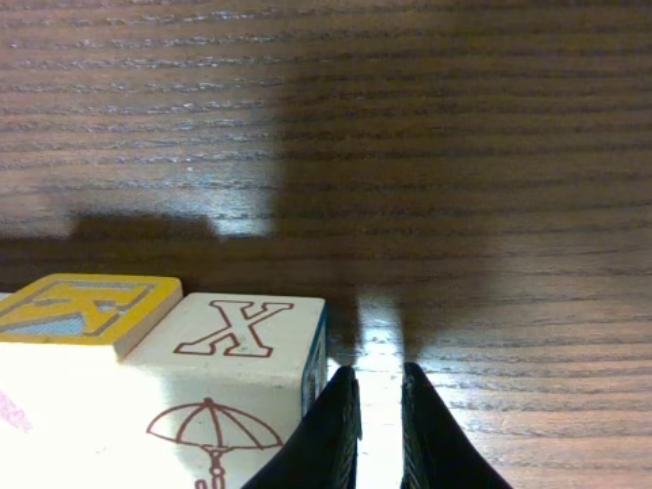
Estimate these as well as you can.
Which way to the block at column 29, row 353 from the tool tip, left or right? Left.
